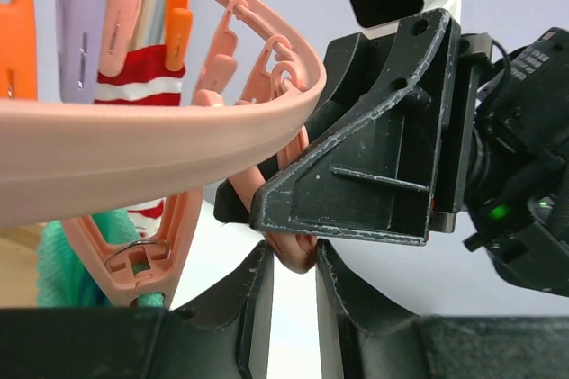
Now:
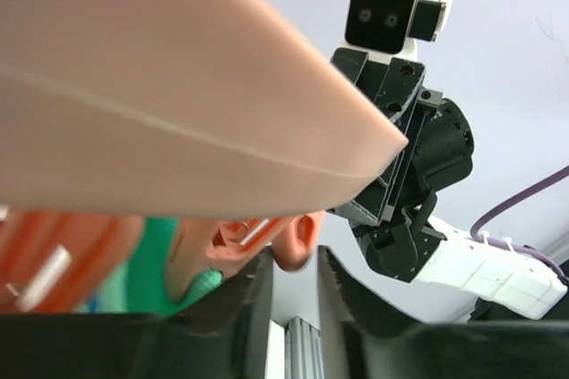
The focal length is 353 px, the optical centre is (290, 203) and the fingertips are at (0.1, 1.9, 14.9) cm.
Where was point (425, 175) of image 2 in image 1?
[549, 148]
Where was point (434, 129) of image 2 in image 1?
[542, 83]
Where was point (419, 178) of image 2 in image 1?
[540, 155]
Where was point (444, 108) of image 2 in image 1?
[550, 46]
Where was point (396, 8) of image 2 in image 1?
out of view
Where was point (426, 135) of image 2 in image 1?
[528, 97]
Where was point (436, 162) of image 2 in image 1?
[561, 126]
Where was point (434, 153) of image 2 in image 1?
[551, 116]
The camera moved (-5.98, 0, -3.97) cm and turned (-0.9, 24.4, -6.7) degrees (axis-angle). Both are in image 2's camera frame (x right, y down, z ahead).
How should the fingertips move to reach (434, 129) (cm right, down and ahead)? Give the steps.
In image 1: (542, 83)
Lens distortion: small
Without the rotation = (542, 83) rotated by (0.9, -24.4, 6.7) degrees = (370, 116)
Disparity in x = 370 − 434 = -64 px
Pixels from centre = 370 − 290 = 80 px
Depth = (focal length × move right − pixels from centre × move ahead) ÷ disparity = (353 × (-5.98) − 80 × (-3.97)) ÷ (-64) = (-2110.94 − (-317.6)) ÷ (-64) = -1793.34 ÷ (-64) = 28.0 cm
Right of the camera = (x − centre x) × depth ÷ focal length = (434 − 290) × 28.0 ÷ 353 = 11.4 cm
Down from the camera = (y − centre y) × depth ÷ focal length = (129 − 203) × 28.0 ÷ 353 = -5.9 cm
Offset = (right, down, depth) − fingertips = (11.4, -5.9, 28.0) − (0.1, 1.9, 14.9) = (11.3, -7.8, 13.1) cm
Is that point where the fingertips would close? no
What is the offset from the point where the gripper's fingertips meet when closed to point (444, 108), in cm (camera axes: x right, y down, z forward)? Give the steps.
In image 1: (550, 46)
Lens distortion: small
Without the rotation = (550, 46) rotated by (0.9, -24.4, 6.7) degrees = (379, 87)
Disparity in x = 379 − 444 = -65 px
Pixels from centre = 379 − 290 = 89 px
Depth = (focal length × move right − pixels from centre × move ahead) ÷ disparity = (353 × (-5.98) − 89 × (-3.97)) ÷ (-65) = (-2110.94 − (-353.33)) ÷ (-65) = -1757.61 ÷ (-65) = 27.0 cm
Right of the camera = (x − centre x) × depth ÷ focal length = (444 − 290) × 27.0 ÷ 353 = 11.8 cm
Down from the camera = (y − centre y) × depth ÷ focal length = (108 − 203) × 27.0 ÷ 353 = -7.3 cm
Offset = (right, down, depth) − fingertips = (11.8, -7.3, 27.0) − (0.1, 1.9, 14.9) = (11.7, -9.2, 12.1) cm
Is that point where the fingertips would close? no
